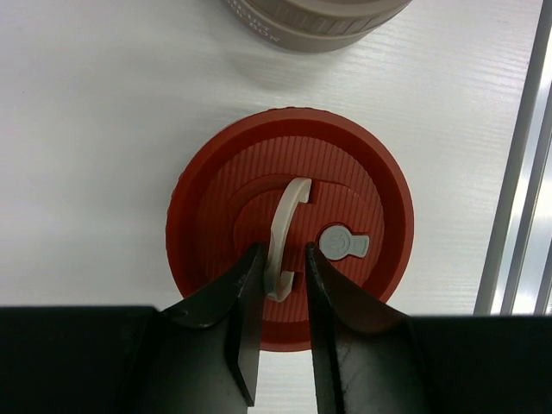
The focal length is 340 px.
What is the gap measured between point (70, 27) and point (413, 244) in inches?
9.58

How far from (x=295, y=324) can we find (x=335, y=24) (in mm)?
138

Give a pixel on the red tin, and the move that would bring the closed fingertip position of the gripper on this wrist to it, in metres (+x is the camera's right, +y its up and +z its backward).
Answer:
[216, 216], offset (-0.029, 0.015, -0.001)

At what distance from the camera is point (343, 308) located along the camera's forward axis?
0.08 m

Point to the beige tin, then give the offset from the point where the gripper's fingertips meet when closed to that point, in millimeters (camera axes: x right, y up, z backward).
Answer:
[315, 26], offset (14, 98, 4)

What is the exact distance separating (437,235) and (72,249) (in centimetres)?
23.5

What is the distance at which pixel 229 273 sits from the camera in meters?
0.10

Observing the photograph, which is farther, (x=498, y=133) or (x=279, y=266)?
(x=498, y=133)

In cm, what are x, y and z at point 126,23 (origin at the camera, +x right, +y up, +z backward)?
(-8.4, 10.0, -18.1)

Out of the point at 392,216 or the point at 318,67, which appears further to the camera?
the point at 318,67

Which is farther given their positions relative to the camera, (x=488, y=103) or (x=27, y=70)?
(x=488, y=103)

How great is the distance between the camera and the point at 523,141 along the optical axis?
0.761 ft

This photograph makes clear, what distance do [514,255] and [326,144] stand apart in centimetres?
18.9

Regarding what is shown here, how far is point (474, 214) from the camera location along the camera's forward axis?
0.774 feet

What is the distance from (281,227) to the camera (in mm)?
143

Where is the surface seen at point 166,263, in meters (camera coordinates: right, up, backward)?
(-0.070, -0.034, -0.207)

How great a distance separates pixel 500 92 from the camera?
0.22 m

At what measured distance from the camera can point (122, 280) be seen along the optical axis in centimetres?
20.4

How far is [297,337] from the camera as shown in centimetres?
16.2
